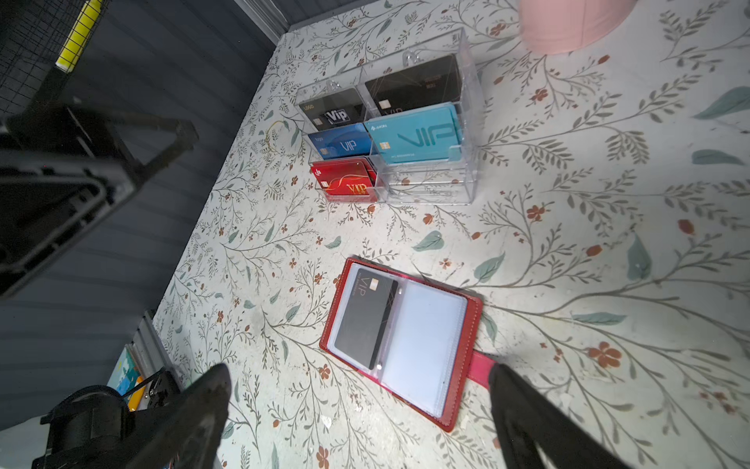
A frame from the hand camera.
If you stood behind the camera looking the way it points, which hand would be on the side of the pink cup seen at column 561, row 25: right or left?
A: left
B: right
B
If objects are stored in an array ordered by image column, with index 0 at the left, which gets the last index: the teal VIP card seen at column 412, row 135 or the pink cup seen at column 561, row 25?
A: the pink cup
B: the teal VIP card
A
